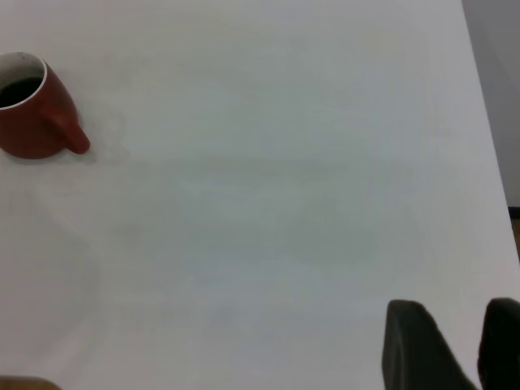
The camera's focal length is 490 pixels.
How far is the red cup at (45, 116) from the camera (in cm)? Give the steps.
True size: about 10.9 cm
Edges: (45, 62), (45, 157)
Apparent size = 157 - 62 = 95 px
Depth = focal length * true size / apparent size = 490 * 10.9 / 95 = 56.2 cm
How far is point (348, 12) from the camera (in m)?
0.69
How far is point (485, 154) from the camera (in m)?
0.57
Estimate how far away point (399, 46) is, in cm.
65.7
